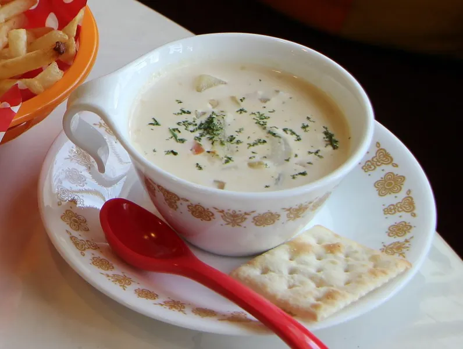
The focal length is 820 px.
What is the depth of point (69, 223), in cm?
33.9
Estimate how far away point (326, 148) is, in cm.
35.4
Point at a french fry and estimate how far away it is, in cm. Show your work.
Location: (44, 79)
Edge pixels: (27, 88), (60, 70)
Apparent size = sqrt((60 - 27)^2 + (88 - 70)^2) = 38 px
Actual size: about 1.6 cm
Depth = focal length * actual size / apparent size = 820 * 1.6 / 38 = 34.5 cm
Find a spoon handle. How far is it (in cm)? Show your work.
Location: (254, 305)
Edge pixels: (189, 262), (327, 348)
Apparent size = sqrt((327 - 189)^2 + (348 - 262)^2) = 163 px
Actual size: about 6.0 cm
Depth = focal length * actual size / apparent size = 820 * 6.0 / 163 = 30.2 cm
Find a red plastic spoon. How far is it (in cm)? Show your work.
Location: (181, 261)
Edge pixels: (101, 210), (326, 348)
Apparent size = sqrt((326 - 101)^2 + (348 - 210)^2) = 264 px
Actual size: about 10.6 cm
Depth = focal length * actual size / apparent size = 820 * 10.6 / 264 = 32.9 cm
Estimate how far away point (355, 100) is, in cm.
35.5
